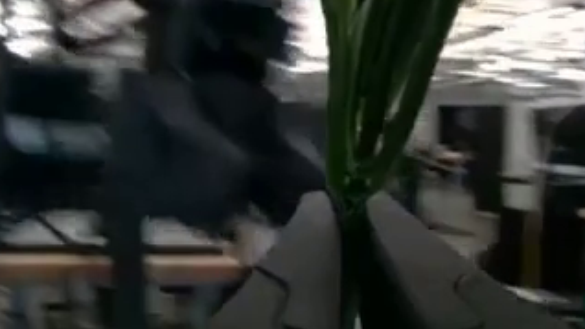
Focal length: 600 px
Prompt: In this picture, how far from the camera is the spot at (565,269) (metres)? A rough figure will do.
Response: 3.93

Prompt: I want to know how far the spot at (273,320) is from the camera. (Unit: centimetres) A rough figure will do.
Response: 6

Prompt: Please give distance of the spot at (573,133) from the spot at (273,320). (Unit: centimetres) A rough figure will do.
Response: 448

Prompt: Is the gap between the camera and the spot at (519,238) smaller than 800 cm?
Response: yes

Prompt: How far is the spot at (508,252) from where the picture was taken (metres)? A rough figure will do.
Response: 4.26

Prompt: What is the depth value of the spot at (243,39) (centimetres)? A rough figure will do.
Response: 27

